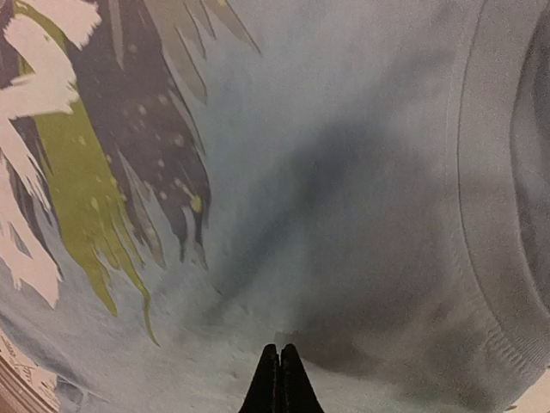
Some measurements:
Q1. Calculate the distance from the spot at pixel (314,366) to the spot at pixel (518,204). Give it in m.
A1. approximately 0.094 metres

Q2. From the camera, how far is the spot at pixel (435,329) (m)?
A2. approximately 0.087 metres

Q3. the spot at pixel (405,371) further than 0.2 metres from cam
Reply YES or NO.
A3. NO

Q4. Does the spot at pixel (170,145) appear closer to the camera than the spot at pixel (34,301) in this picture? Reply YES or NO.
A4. YES

